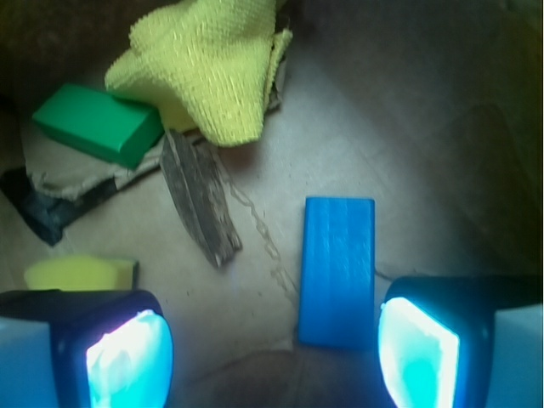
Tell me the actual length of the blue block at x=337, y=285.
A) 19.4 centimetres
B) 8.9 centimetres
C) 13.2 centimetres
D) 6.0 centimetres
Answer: D
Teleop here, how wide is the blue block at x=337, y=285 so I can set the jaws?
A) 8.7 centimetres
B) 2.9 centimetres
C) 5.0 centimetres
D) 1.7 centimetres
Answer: B
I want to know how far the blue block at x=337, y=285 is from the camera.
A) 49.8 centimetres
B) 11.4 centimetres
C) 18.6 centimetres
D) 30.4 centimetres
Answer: B
